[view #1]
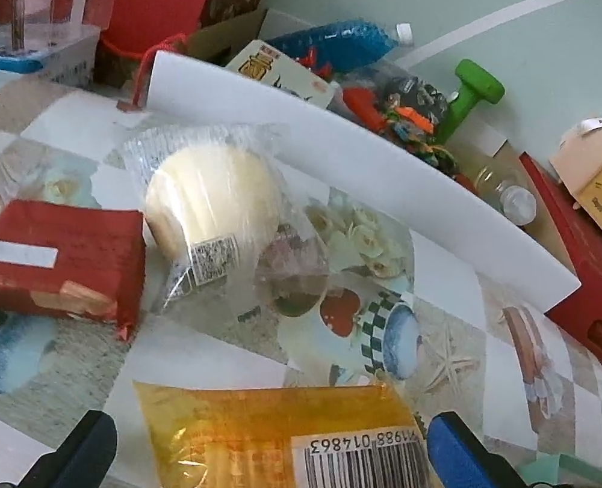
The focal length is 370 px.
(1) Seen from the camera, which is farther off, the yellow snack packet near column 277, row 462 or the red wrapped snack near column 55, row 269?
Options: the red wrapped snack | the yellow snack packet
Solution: the red wrapped snack
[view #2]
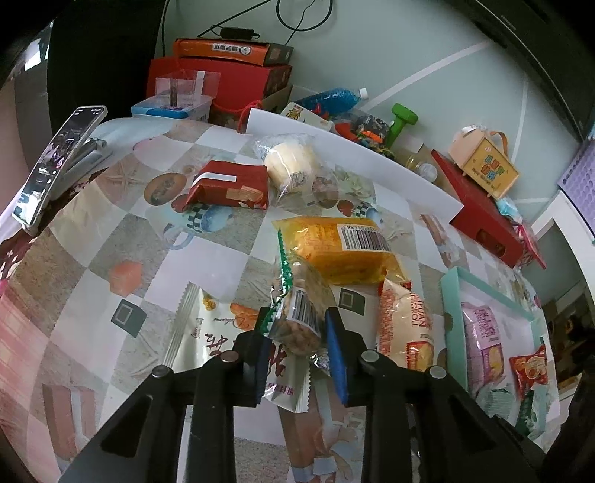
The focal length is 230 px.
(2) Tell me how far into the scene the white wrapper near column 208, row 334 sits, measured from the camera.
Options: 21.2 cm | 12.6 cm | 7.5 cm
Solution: 12.6 cm
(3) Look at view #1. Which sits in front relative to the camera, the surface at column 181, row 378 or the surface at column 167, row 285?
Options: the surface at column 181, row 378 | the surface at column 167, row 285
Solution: the surface at column 181, row 378
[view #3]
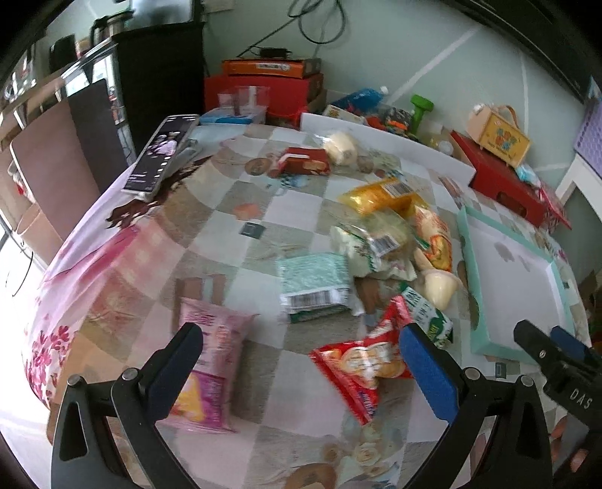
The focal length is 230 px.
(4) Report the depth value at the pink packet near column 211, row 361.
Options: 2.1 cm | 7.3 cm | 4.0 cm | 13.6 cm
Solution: 13.6 cm
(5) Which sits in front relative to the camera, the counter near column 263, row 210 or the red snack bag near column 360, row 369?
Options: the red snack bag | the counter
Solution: the red snack bag
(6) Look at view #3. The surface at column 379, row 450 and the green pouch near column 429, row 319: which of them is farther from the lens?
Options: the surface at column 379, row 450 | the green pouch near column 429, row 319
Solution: the green pouch near column 429, row 319
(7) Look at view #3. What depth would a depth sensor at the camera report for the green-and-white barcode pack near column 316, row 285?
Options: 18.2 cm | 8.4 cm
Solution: 18.2 cm
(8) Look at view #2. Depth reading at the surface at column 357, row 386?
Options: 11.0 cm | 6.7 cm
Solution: 6.7 cm
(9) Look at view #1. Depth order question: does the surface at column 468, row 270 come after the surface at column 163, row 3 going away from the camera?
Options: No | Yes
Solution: No
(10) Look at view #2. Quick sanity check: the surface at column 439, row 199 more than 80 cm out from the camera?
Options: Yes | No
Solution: No
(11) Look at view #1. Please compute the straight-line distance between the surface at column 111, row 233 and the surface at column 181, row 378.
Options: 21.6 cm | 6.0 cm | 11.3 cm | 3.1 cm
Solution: 6.0 cm
